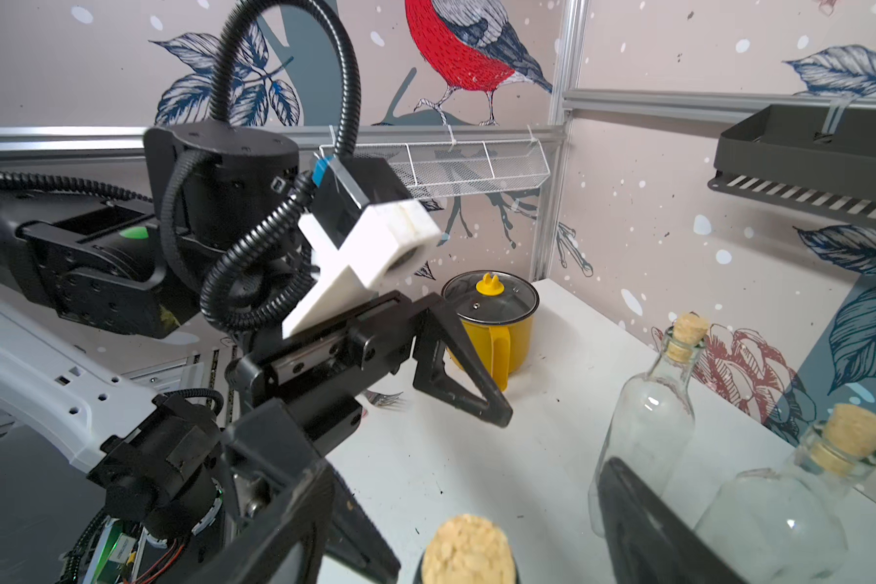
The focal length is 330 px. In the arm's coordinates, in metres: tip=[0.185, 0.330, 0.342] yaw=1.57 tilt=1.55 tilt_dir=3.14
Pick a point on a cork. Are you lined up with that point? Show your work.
Cork: pixel (467, 550)
Going straight down, the gripper lands: below the image
Gap right in the image ≈ 0.000 m
Gap up in the image ≈ -0.017 m (as if seen from straight overhead; perspective puts the point's pixel above the landing spot)
Image right, in the arm's axes = (cos(yaw), sin(yaw)) = (cos(1.57), sin(1.57)) = (0.001, 1.000)
Image up, in the arm's axes = (-sin(yaw), cos(yaw)) = (-1.000, 0.001)
Move = gap right · image right + gap up · image up = 0.000 · (0.001, 1.000) + (-0.017) · (-1.000, 0.001) = (0.017, 0.000) m
Target = tip + move = (0.185, 0.330) + (0.017, 0.000) = (0.202, 0.330) m
Length of the move = √(0.017² + 0.000²) = 0.017 m
Lined up (within 0.02 m)? 0.017 < 0.02, so yes
